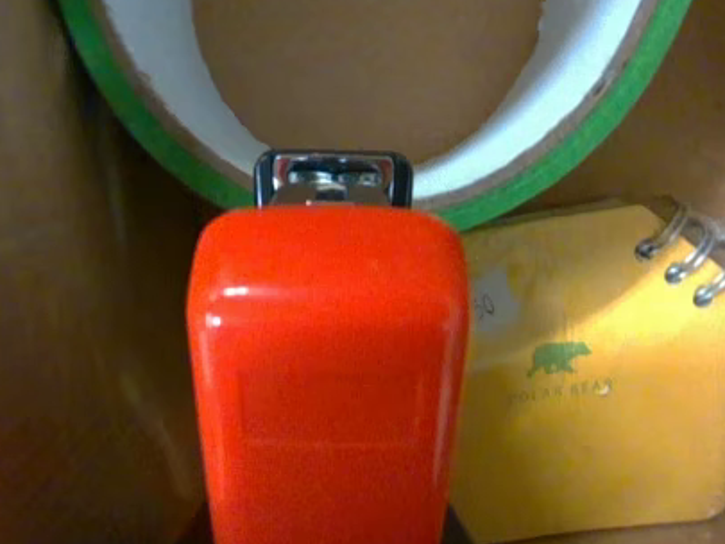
Relative to the camera, is pixel (251,129) farther off than pixel (287,169)? (yes/no) Yes.
Which has the lower depth value, pixel (647,539) or pixel (181,119)? Tell me briefly. Between pixel (181,119) and pixel (647,539), the nearer to the camera turns out to be pixel (181,119).
How far off is pixel (636,221) from whoever took this picture (cm)? No need to be exact. Tell me briefly. The camera is separated from pixel (636,221) by 12 centimeters.
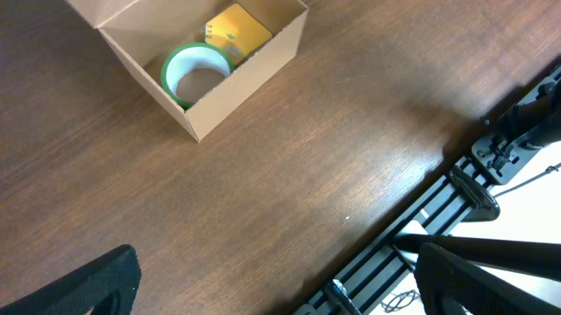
How far off is pixel (315,241) from whoever took this picture (cm)? No need to be exact. Tell me briefly. The camera is separated from pixel (315,241) by 37 centimeters.
